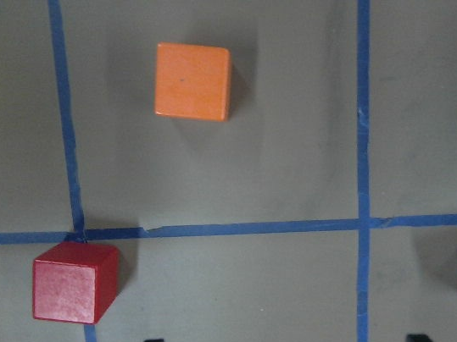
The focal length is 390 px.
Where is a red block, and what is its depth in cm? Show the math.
Position in the image: (75, 275)
Edges: (33, 281), (117, 284)
Size in pixels = sqrt((117 - 33)**2 + (284 - 281)**2) = 84 px
Real size ~ 6.5 cm
Distance = focal length * real size / size in pixels = 390 * 6.5 / 84 = 30.2 cm
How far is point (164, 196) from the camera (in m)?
0.334
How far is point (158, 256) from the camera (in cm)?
34.3
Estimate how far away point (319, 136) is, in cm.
32.8
